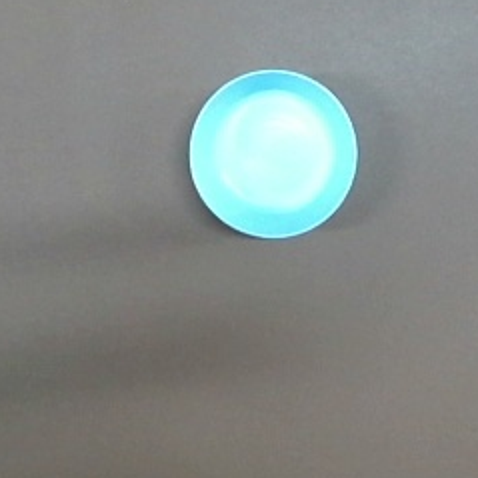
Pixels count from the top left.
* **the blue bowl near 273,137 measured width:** 12.3 centimetres
